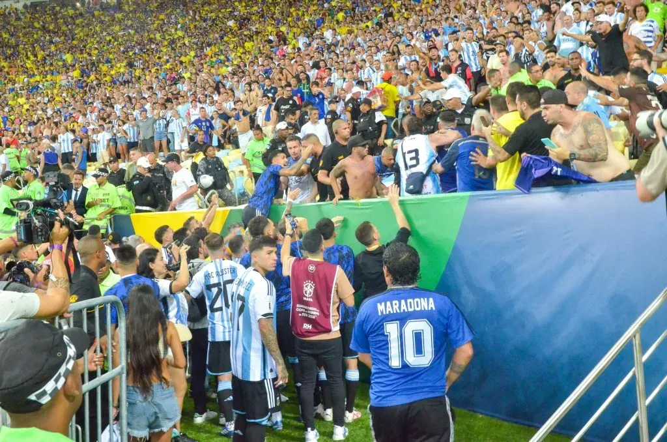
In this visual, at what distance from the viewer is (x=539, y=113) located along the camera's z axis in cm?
559

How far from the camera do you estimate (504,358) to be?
5898 mm

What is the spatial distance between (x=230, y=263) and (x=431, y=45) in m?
9.37

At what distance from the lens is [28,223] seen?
4523 millimetres

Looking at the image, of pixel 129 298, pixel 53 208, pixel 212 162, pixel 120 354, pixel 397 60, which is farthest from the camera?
pixel 397 60

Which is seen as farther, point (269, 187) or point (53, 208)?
point (269, 187)

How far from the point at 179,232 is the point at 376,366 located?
15.4 ft

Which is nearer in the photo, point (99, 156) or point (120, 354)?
point (120, 354)

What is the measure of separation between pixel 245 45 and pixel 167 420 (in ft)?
77.2

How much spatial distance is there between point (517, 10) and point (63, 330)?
13123mm

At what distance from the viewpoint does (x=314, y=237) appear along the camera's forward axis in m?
5.62

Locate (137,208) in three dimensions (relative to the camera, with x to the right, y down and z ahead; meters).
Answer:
(-3.59, -0.22, 12.25)

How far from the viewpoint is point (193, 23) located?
32344mm

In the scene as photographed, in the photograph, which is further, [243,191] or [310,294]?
[243,191]

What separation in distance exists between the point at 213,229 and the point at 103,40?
29.4 meters

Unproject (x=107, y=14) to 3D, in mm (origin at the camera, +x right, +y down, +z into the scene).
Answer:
(-12650, -11558, 37438)

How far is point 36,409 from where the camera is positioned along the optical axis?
201cm

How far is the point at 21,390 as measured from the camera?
6.43 feet

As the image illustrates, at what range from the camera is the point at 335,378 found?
5.79 meters

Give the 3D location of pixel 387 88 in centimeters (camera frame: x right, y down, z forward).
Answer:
(104, -252, 1278)

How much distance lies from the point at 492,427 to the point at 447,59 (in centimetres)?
874

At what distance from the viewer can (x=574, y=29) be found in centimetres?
1162

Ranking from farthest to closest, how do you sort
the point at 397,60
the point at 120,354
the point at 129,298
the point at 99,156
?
1. the point at 99,156
2. the point at 397,60
3. the point at 129,298
4. the point at 120,354
